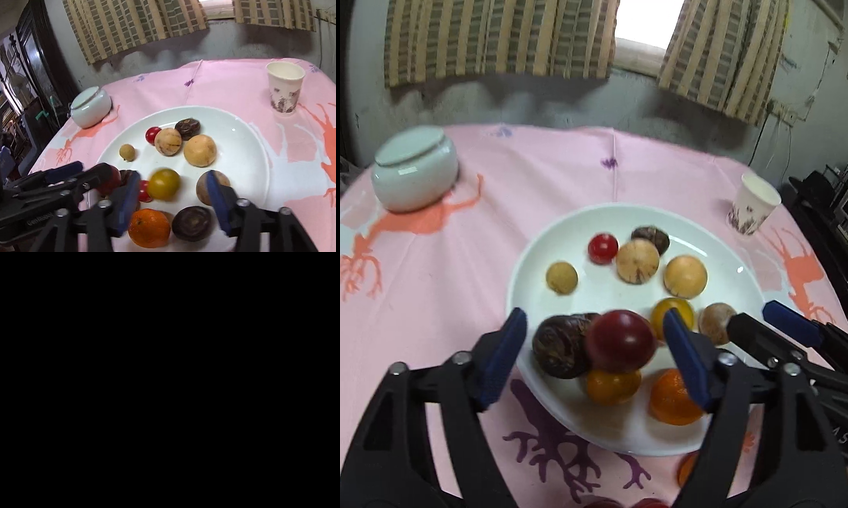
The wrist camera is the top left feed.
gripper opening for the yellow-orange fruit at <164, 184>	1.5 inches
